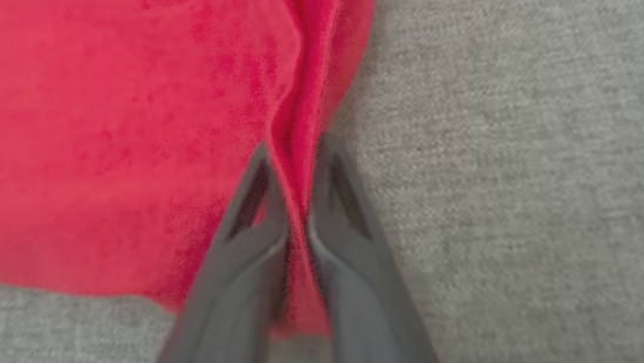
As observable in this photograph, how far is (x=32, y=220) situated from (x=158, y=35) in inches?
1.79

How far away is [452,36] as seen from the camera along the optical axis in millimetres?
108

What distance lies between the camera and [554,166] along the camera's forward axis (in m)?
0.10

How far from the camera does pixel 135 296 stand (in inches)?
4.26

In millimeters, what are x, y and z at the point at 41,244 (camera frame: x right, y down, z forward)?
(-55, 12, 113)

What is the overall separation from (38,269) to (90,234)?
0.01 metres

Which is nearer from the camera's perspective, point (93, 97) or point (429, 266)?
point (429, 266)

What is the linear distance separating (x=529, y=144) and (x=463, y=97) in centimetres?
1.5

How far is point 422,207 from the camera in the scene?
9.8 cm

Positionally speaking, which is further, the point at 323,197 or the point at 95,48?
the point at 95,48

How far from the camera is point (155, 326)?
0.340ft

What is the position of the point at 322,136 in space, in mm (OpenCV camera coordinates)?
(0, -8, 102)

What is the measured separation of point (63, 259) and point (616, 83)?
10.6cm

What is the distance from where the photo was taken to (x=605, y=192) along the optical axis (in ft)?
0.30

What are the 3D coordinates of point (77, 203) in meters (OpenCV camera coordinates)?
(-0.048, 0.004, 0.113)

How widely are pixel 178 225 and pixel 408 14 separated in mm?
60

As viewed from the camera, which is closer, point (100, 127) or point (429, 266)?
point (429, 266)

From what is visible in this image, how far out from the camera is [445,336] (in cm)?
9.0

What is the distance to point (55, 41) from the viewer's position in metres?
0.13

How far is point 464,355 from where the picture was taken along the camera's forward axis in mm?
89
